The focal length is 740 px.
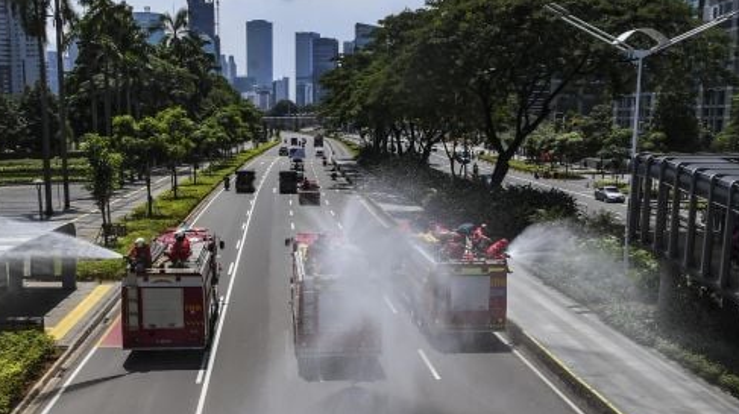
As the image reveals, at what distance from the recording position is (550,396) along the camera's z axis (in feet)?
56.8

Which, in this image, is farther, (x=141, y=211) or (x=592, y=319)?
(x=141, y=211)

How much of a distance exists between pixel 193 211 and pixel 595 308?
32203 mm

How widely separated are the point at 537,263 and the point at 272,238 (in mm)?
15203

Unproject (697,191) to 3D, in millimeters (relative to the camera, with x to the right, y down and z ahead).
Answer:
(8853, -401, 20490)

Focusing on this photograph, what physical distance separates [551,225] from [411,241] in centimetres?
944

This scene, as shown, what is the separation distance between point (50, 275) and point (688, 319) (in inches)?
843

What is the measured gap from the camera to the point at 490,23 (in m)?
37.6

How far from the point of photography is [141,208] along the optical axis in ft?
152

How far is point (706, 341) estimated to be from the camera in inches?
772

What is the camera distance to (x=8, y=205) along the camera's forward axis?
52551 millimetres

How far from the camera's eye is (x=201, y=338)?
1910 cm

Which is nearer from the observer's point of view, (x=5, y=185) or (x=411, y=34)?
(x=411, y=34)

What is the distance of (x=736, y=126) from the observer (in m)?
73.9

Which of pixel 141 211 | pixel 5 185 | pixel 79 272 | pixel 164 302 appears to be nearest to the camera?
pixel 164 302

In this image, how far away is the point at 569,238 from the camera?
99.8 ft

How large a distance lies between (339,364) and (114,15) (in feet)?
171

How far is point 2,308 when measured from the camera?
23259 millimetres

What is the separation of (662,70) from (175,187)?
35.2 meters

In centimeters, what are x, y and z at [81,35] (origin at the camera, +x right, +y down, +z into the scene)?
(-2454, -1459, 6192)

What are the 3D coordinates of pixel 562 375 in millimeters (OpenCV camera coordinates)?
(4745, 4163, 18391)

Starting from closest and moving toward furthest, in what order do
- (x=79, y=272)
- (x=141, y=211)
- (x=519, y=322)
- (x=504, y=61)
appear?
(x=519, y=322) → (x=79, y=272) → (x=504, y=61) → (x=141, y=211)

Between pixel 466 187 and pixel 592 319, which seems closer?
pixel 592 319
